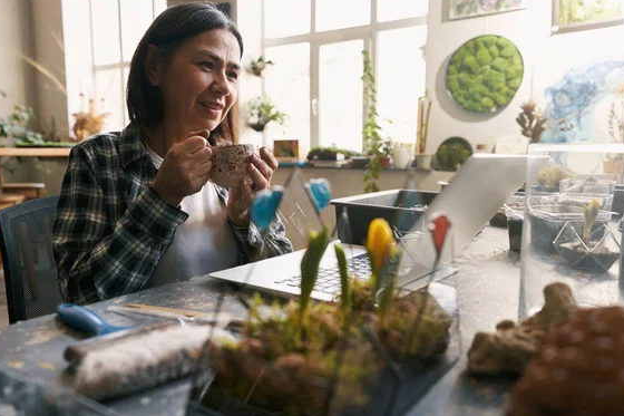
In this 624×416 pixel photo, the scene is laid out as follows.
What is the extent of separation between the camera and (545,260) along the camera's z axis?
77 cm

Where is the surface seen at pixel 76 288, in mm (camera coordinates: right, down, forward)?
(-472, 161, 997)

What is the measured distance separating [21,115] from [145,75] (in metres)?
4.90

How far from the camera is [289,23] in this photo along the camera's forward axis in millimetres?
4223

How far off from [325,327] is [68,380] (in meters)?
0.21

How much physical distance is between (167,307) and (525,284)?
51cm

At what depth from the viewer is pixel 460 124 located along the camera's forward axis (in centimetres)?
308

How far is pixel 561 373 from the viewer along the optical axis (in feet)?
0.95

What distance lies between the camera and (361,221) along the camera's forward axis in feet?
3.95

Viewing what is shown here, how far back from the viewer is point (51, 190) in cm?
556

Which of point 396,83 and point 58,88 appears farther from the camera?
point 58,88

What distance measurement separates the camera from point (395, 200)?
4.77ft

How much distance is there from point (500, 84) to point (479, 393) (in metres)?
2.76

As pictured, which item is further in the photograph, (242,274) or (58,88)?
(58,88)

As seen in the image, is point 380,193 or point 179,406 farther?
point 380,193

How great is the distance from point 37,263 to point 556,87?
2.64 m

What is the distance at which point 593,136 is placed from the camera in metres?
2.67

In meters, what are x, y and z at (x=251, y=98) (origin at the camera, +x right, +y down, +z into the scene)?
(-0.52, -0.93, 4.26)

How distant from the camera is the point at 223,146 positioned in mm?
914

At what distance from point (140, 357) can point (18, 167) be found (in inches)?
243

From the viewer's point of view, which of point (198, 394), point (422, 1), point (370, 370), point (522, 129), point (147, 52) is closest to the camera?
point (370, 370)

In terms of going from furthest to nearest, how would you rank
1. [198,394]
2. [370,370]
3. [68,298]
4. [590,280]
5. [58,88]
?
1. [58,88]
2. [68,298]
3. [590,280]
4. [198,394]
5. [370,370]

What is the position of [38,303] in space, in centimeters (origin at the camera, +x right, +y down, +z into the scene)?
(-59, 21, 106)
